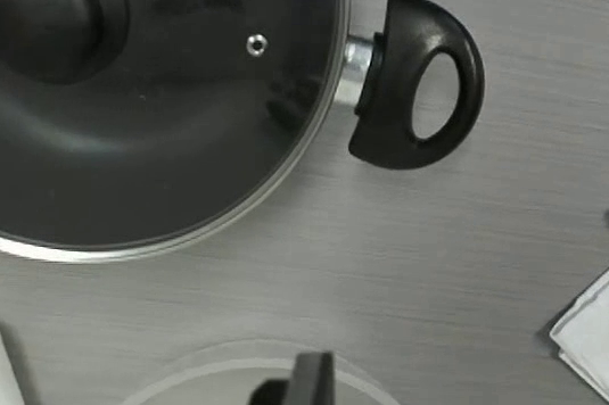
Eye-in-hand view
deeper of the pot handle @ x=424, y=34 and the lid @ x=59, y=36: pot handle
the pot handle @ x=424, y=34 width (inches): 2.2
